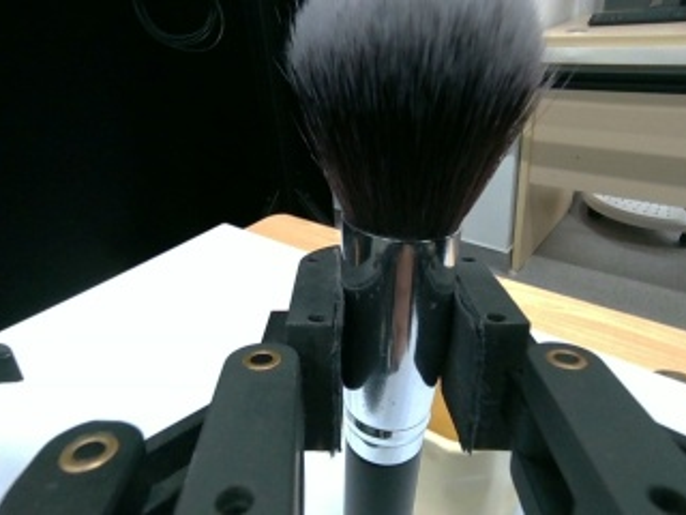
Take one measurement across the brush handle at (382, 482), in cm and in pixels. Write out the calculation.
Actual size ~ 1.8 cm
Edge pixels: (347, 481), (415, 484)
Size in pixels = sqrt((415 - 347)**2 + (484 - 481)**2) = 68 px
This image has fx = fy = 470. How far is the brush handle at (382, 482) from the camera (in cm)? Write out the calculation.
Distance = focal length * actual size / size in pixels = 470 * 1.8 / 68 = 12.4 cm
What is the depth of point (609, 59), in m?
1.038
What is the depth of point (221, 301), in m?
0.490
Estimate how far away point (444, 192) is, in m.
0.074
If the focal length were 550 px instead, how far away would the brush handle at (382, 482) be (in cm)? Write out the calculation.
Distance = focal length * actual size / size in pixels = 550 * 1.8 / 68 = 14.6 cm
